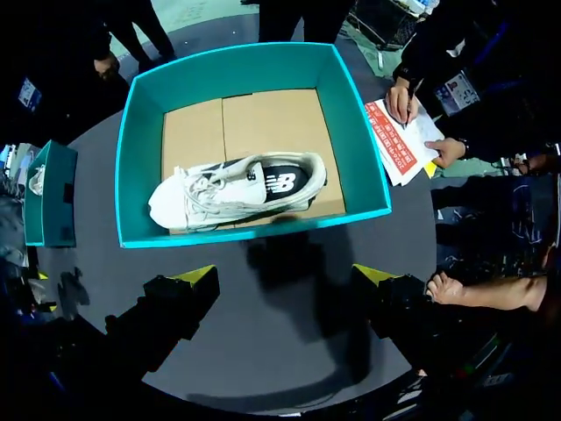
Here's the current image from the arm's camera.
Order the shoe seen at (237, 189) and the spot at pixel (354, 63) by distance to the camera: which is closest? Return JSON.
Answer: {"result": "shoe seen at (237, 189)"}
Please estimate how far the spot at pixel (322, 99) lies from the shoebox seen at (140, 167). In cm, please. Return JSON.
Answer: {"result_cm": 37.4}
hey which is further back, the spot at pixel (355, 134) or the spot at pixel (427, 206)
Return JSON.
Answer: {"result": "spot at pixel (427, 206)"}
